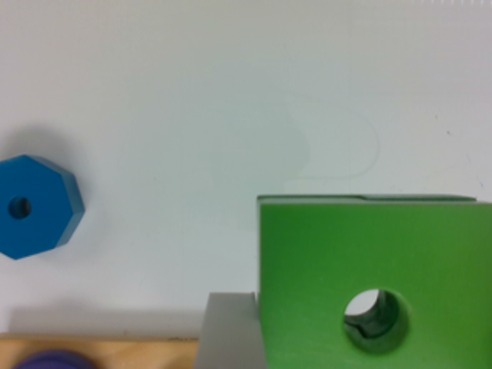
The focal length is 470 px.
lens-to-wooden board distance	34.5 cm
